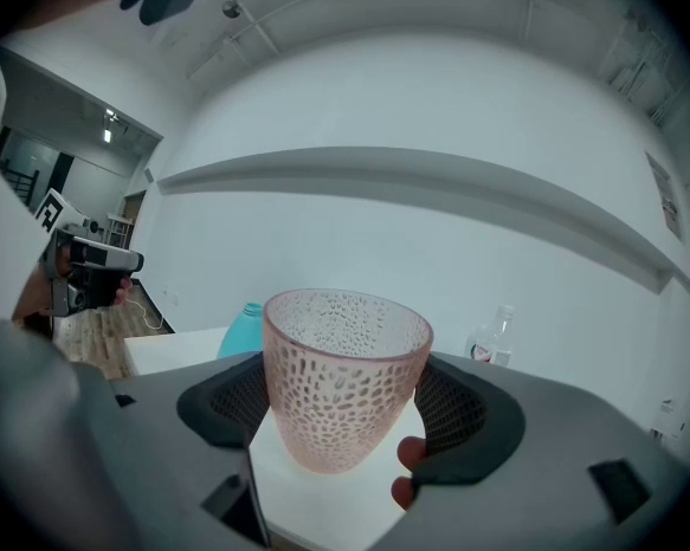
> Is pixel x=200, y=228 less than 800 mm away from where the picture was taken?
No.
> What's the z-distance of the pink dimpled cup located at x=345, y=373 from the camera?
About 43 mm.
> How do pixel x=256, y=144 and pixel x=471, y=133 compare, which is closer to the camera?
Pixel x=471, y=133.
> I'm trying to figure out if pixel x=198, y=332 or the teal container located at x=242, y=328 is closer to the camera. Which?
The teal container located at x=242, y=328.
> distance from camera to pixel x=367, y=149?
About 626 mm.
